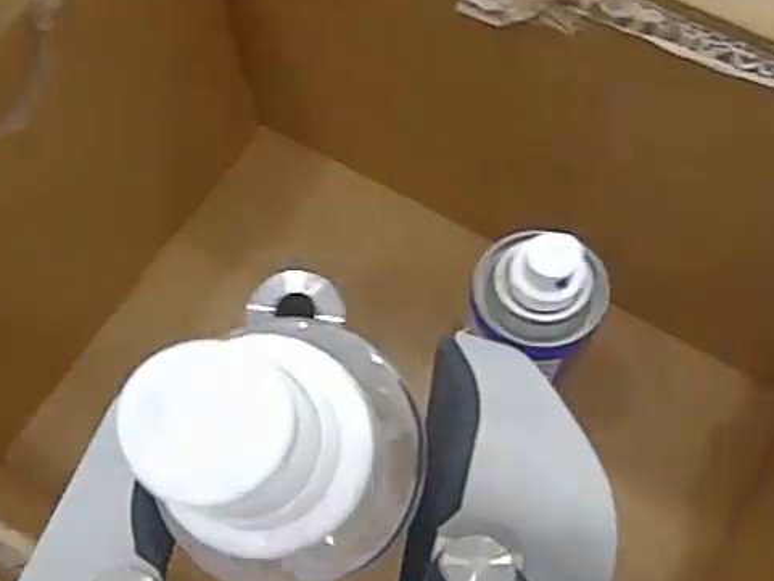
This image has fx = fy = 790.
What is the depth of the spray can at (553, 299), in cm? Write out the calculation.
Real span: about 4.5 cm
Opposite edges: (479, 260), (600, 324)
Span in the image = sqrt((600 - 479)^2 + (324 - 260)^2) = 137 px
Distance from the camera = focal length * real span / span in the image = 790 * 4.5 / 137 = 25.9 cm
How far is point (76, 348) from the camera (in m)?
0.375
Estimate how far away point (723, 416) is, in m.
0.335
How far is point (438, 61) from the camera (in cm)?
29.4
